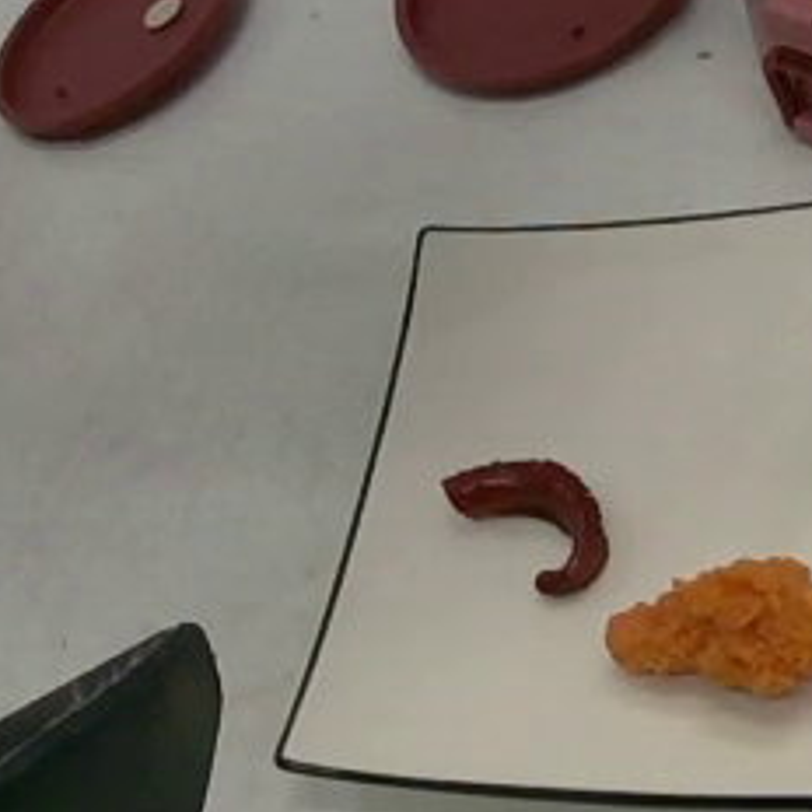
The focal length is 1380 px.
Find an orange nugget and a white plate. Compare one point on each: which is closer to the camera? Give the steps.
Orange nugget: pixel (750, 628), depth ≈ 37.0 cm
White plate: pixel (768, 383), depth ≈ 45.0 cm
Comparison: 37.0 < 45.0
Closer to the camera: orange nugget
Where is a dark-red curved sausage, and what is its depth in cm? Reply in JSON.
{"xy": [551, 491], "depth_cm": 43.9}
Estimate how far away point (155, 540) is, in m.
0.51
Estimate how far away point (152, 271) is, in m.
0.59
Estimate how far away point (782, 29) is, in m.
0.47
